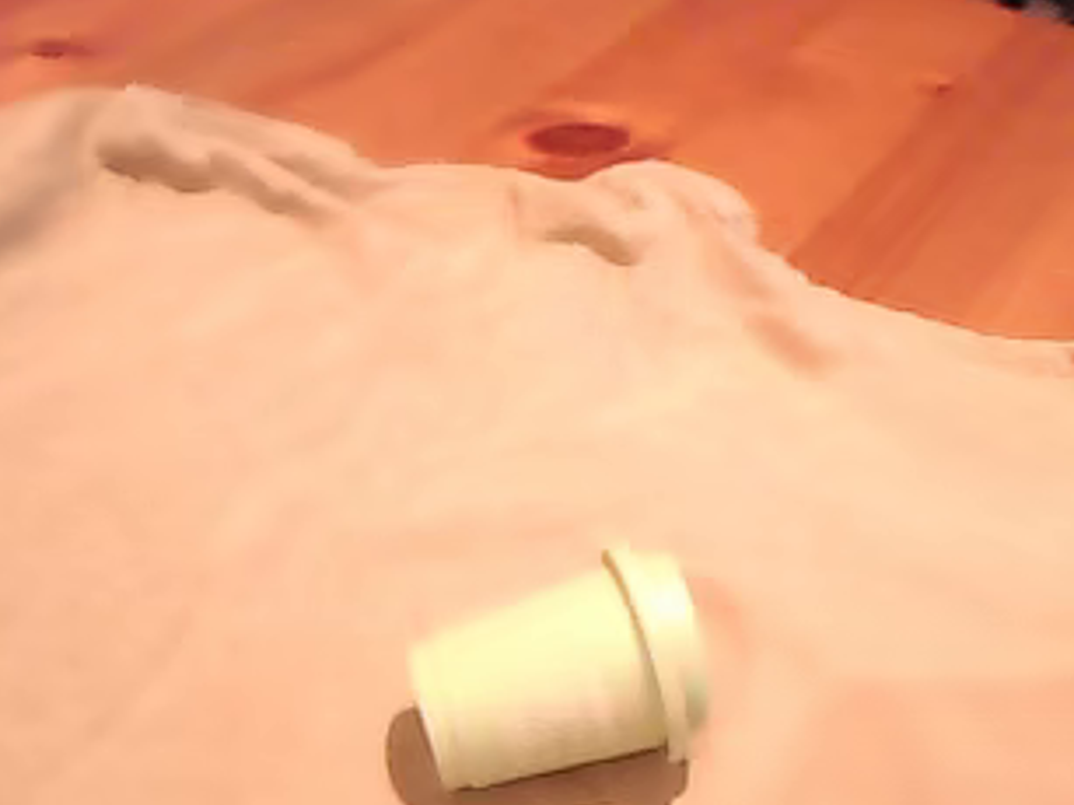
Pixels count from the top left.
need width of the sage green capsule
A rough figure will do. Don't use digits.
twenty-eight millimetres
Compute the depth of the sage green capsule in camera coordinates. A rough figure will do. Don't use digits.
two hundred thirty-eight millimetres
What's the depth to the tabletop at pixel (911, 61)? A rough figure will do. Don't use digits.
four hundred fifty-nine millimetres
